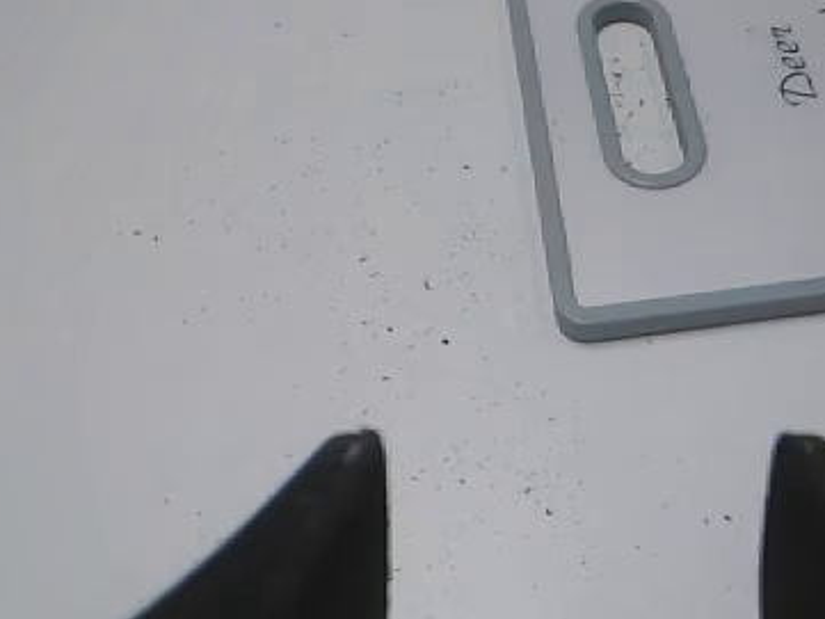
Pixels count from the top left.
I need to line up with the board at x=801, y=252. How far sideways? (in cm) right: 8.4 centimeters
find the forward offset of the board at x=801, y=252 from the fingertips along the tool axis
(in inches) approx. 10.7 inches
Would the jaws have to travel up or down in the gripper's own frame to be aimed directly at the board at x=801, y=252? down
